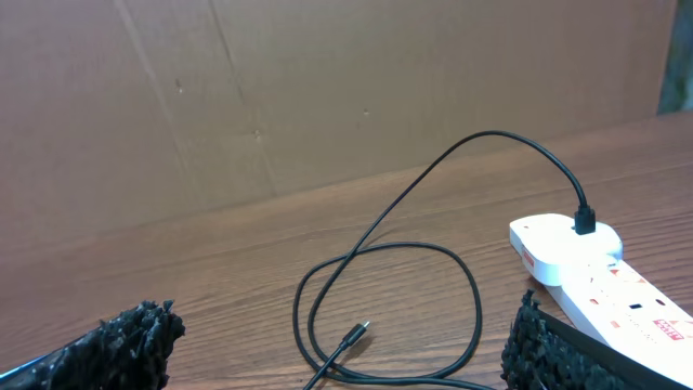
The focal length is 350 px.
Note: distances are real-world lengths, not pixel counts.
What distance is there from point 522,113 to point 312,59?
0.36 m

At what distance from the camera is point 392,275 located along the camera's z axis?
0.38m

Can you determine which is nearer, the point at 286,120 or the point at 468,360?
the point at 468,360

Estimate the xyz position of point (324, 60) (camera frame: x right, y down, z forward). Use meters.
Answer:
(-0.030, -0.212, 0.558)

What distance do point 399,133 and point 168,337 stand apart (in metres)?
0.55

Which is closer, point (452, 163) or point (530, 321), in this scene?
point (530, 321)

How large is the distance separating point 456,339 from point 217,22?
0.54 m

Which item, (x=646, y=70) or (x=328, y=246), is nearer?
(x=328, y=246)

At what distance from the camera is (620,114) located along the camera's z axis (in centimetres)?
57.9

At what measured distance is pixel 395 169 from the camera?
63.2cm

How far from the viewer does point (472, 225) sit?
1.414ft

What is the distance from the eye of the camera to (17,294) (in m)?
0.56

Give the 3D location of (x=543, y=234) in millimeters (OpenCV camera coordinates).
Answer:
(173, 36, 303)

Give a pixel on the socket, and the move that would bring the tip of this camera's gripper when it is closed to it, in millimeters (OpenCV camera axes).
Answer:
(586,270), offset (192, 26, 180)

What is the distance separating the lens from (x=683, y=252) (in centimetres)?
31.8

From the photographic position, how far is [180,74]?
57.3cm

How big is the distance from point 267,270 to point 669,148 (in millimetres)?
565

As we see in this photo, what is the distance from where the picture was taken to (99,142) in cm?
62.5
